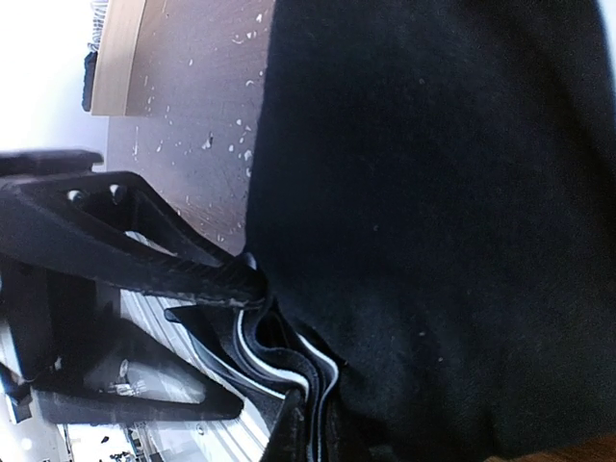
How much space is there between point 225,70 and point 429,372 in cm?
15.4

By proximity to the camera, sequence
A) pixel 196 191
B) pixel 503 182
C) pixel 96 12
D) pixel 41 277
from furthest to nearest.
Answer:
pixel 96 12, pixel 196 191, pixel 41 277, pixel 503 182

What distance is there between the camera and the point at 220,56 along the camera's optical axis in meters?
0.15

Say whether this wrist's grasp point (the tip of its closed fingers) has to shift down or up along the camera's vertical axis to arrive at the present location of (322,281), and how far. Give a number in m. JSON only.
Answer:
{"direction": "up", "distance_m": 0.038}

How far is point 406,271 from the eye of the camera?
8.1 cm

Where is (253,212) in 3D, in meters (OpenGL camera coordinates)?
(-0.024, 0.007, -0.131)

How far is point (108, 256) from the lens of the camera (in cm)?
7.3

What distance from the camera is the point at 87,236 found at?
2.77 inches

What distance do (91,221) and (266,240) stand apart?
0.07 m

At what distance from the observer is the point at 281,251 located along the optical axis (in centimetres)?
11.8

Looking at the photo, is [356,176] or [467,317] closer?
[467,317]

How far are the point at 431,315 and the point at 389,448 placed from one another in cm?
4.8

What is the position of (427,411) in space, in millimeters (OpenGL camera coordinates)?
(32, -50, -76)

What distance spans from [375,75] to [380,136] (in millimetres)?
17

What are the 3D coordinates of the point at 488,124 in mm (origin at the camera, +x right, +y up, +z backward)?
(39, 23, -62)

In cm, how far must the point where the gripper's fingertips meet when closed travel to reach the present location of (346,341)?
2.3

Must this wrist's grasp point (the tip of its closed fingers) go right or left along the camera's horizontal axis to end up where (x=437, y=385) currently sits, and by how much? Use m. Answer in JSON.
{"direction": "right", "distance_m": 0.031}

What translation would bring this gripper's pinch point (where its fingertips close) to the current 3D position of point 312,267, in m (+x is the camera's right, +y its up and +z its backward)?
(-0.002, 0.042, -0.014)

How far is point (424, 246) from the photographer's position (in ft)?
0.25

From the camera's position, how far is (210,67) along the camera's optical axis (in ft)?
0.52

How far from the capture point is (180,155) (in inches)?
7.80

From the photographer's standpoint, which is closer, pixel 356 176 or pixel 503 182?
pixel 503 182

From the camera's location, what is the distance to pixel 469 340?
6.8 cm

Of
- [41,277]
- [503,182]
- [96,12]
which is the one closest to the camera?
[503,182]

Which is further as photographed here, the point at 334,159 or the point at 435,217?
the point at 334,159

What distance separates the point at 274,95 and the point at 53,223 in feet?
0.28

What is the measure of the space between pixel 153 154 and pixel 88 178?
0.18 meters
